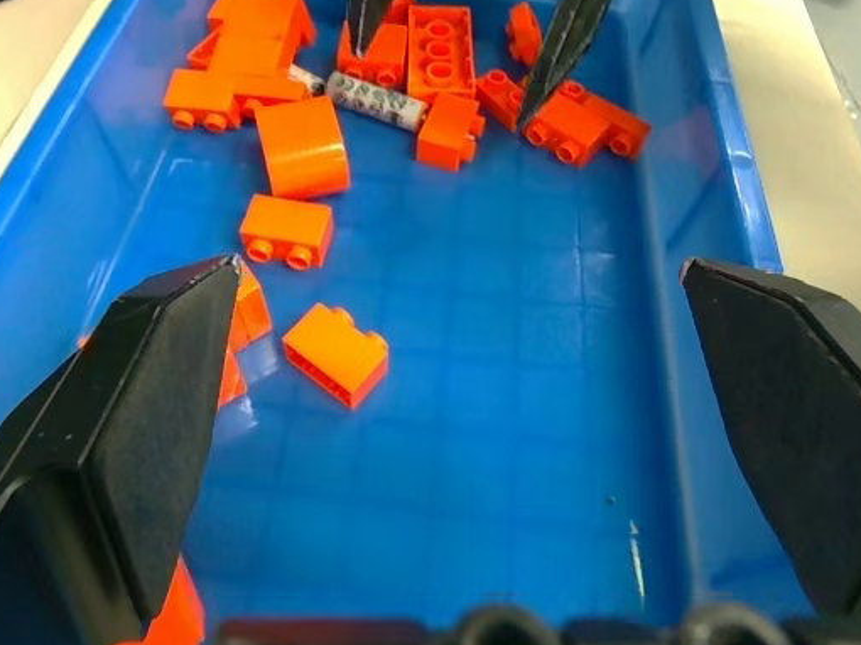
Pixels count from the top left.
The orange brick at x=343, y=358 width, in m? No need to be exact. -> 0.02
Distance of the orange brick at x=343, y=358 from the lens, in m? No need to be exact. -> 0.21
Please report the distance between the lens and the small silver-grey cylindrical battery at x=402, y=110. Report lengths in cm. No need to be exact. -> 28
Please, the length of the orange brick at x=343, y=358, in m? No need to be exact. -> 0.03
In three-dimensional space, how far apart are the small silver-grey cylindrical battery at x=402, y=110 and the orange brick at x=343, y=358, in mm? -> 115
